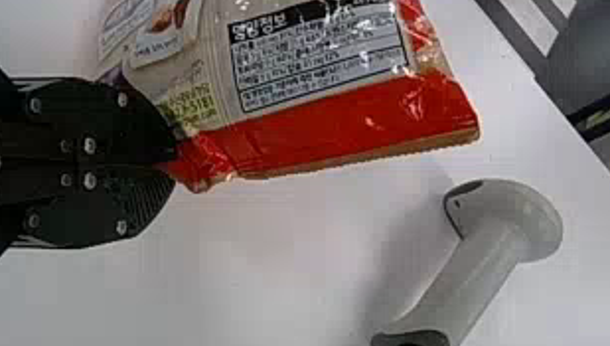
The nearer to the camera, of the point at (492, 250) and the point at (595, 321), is the point at (492, 250).
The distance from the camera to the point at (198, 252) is 0.230 m.
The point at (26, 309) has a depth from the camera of 0.186 m.
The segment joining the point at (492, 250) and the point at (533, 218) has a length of 0.034 m.
